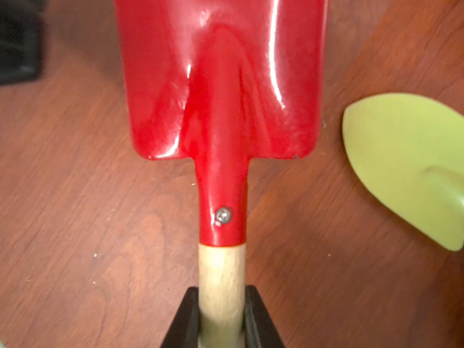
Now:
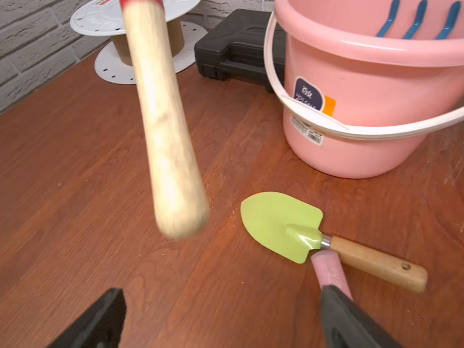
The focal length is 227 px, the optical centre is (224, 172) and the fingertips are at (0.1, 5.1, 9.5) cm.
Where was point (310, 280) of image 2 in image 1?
[453, 272]
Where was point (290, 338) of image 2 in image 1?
out of view
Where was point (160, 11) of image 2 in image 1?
out of view
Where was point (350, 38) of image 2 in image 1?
out of view
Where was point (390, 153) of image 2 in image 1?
out of view
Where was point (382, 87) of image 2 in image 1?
out of view
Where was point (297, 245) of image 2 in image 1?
[448, 211]
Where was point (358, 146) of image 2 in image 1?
out of view
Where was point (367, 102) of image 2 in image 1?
out of view
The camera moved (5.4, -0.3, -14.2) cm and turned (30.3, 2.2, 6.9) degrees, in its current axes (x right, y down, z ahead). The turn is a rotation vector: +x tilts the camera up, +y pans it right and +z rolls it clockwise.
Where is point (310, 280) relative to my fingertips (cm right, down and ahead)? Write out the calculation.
Match in image 1: (453, 272)
Lens distortion: small
With the camera's turn undone = (453, 272) rotated by (-30.3, -2.2, -6.9) degrees = (560, 420)
Disparity in x = 560 - 310 = 250 px
Pixels from centre = 560 - 224 = 336 px
Depth = (focal length * move right - pixels from centre * move ahead) / disparity = (227 * 5.4 - 336 * (-14.2)) / 250 = (1225.8 - (-4771.2)) / 250 = 5997 / 250 = 24.0 cm
Right of the camera ≈ 9.1 cm
Down from the camera ≈ 10.7 cm
Offset = (right, down, depth) - fingertips = (9.1, 10.7, 24.0) - (0.1, 5.1, 9.5) = (9.0, 5.6, 14.5) cm
Would closing now pinch that exact spot? no
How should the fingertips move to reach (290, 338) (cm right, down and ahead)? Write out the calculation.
Match in image 1: out of view, so can't triangulate
Depth by eye ≈ 21.5 cm
Right of the camera ≈ 6.2 cm
Down from the camera ≈ 14.7 cm
Offset = (right, down, depth) - fingertips = (6.2, 14.7, 21.5) - (0.1, 5.1, 9.5) = (6.1, 9.6, 12.0) cm
Would closing now pinch that exact spot? no
